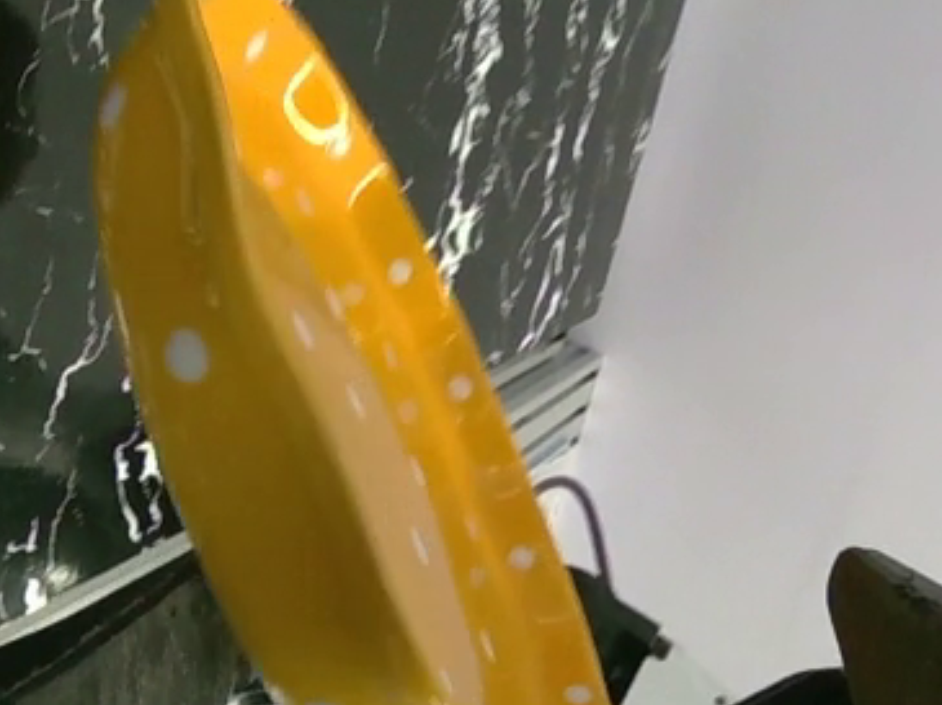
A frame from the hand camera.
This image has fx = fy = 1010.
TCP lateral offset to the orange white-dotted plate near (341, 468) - 2.4 cm left.
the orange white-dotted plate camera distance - 12.4 cm.
